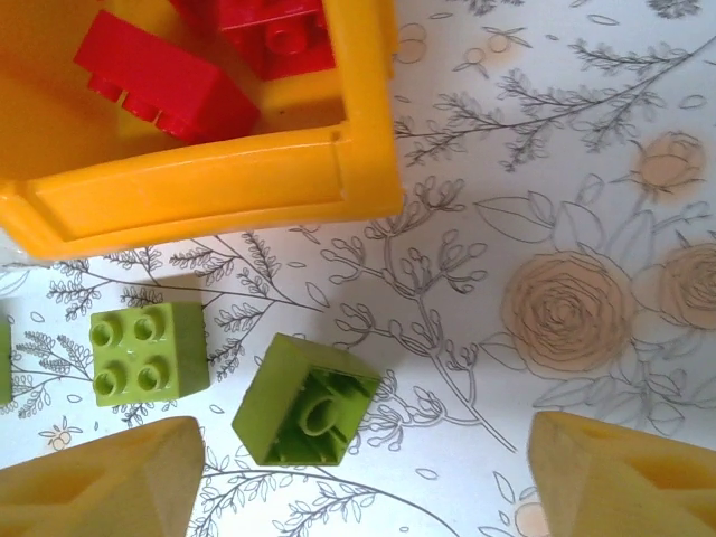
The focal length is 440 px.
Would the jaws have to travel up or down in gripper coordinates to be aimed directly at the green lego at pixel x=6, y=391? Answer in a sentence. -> In the gripper's own frame, the vertical direction toward the green lego at pixel x=6, y=391 is down.
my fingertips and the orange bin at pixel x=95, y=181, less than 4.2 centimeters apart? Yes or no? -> no
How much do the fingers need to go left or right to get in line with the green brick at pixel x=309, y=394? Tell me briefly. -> Just about 1.5 centimeters left.
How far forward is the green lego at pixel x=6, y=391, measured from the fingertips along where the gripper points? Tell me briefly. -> 6.8 centimeters from the fingertips.
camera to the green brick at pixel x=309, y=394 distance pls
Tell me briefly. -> Roughly 12.2 centimeters from the viewpoint.
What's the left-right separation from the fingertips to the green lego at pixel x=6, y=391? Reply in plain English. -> 14.3 centimeters left to line up with the green lego at pixel x=6, y=391.
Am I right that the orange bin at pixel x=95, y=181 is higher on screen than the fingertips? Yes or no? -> Yes.
